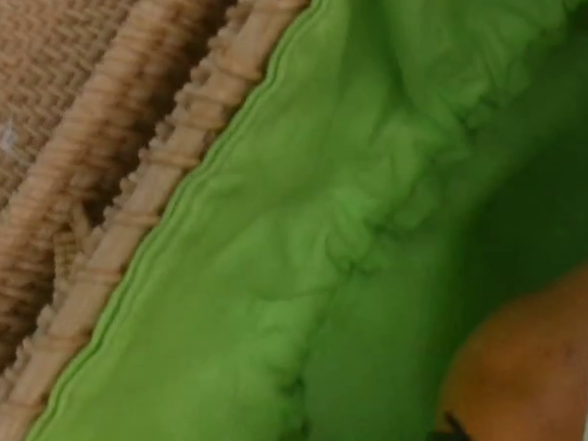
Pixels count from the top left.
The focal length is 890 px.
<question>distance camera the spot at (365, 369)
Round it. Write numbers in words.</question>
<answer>Twenty-five centimetres.</answer>
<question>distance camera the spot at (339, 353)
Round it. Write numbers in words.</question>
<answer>Twenty-five centimetres.</answer>
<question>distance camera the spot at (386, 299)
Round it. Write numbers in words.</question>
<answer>Twenty-five centimetres.</answer>
